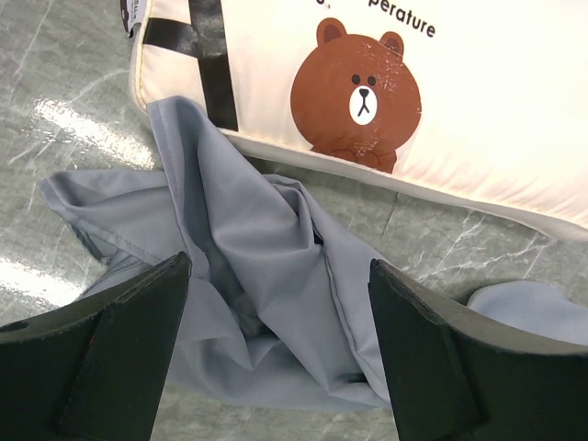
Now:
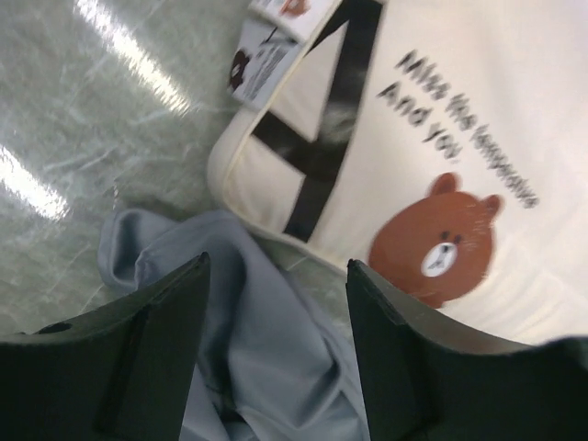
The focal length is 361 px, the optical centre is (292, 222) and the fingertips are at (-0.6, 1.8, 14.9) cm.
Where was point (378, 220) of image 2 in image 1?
[285, 83]
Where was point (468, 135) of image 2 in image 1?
out of view
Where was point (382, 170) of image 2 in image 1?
[264, 31]
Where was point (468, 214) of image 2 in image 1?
[370, 55]
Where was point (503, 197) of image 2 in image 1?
[398, 32]
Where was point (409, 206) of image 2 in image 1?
[306, 59]
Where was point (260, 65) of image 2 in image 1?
out of view
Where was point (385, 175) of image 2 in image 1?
[269, 35]
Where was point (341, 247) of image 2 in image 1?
[269, 124]
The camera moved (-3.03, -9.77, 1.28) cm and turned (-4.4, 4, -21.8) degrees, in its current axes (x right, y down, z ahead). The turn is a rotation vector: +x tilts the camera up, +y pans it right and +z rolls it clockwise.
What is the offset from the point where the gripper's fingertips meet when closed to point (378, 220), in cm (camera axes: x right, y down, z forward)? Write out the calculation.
In image 1: (285, 83)
Lens distortion: small
With the camera's turn undone = (285, 83) rotated by (4.4, -4, 21.8) degrees = (319, 54)
Parallax in y = 54 − 220 = -166 px
Pixels from centre = 54 − 222 = -168 px
Depth = (focal length × move down − pixels from centre × move ahead) / parallax = (361 × (-9.77) − (-168) × 1.28) / (-166) = (-3526.97 − (-215.04)) / (-166) = -3311.93 / (-166) = 20.0 cm
Right of the camera = (x − centre x) × depth / focal length = (378 − 292) × 20.0 / 361 = 4.8 cm
Down from the camera = (y − centre y) × depth / focal length = (220 − 222) × 20.0 / 361 = -0.1 cm
Offset = (right, down, depth) − fingertips = (4.8, -0.1, 20.0) − (-0.6, 1.8, 14.9) = (5.4, -1.9, 5.1) cm
Between the fingers? no
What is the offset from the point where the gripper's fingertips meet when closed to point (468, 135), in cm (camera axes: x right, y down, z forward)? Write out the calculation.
In image 1: out of view, so can't triangulate
Depth by eye ≈ 19.1 cm
Right of the camera = (x − centre x) × depth / focal length = (468 − 292) × 19.1 / 361 = 9.3 cm
Down from the camera = (y − centre y) × depth / focal length = (135 − 222) × 19.1 / 361 = -4.6 cm
Offset = (right, down, depth) − fingertips = (9.3, -4.6, 19.1) − (-0.6, 1.8, 14.9) = (9.9, -6.4, 4.2) cm
Between the fingers? no
